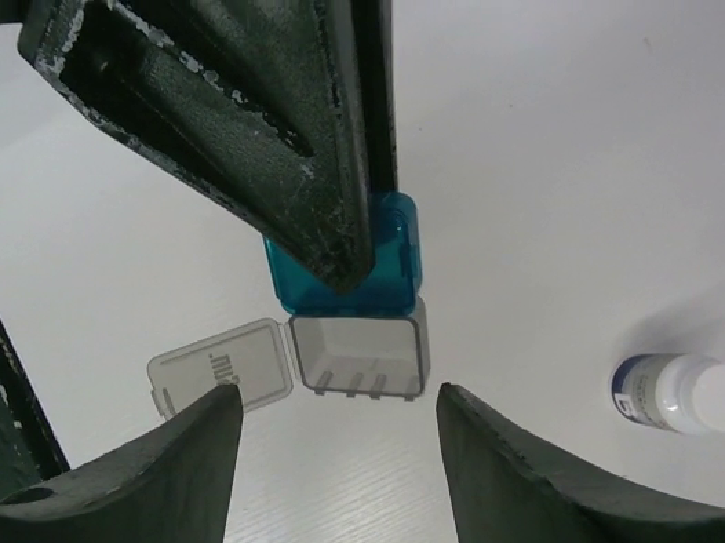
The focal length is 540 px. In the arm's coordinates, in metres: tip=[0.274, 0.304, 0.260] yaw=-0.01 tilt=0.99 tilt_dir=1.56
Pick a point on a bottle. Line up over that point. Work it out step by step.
Bottle: at (684, 393)
Going straight down, the gripper lands at: (338, 394)
Offset right in the picture ≈ 0.198 m
Offset up in the picture ≈ -0.001 m
Picture right, in the arm's axes = (cos(yaw), sin(yaw)) = (cos(-0.01), sin(-0.01)) = (1.000, -0.010)
Picture up, in the arm's axes = (-sin(yaw), cos(yaw)) = (0.010, 1.000)
Move = offset right × picture right + offset up × picture up = 0.198 × (1.000, -0.010) + (-0.001) × (0.010, 1.000) = (0.198, -0.003) m
New position = tip + move = (0.274, 0.304) + (0.198, -0.003) = (0.472, 0.301) m
Length of the move = √(0.198² + (-0.003)²) = 0.198 m
Lined up before the move (within 0.02 m)? 0.198 ≥ 0.02, so no
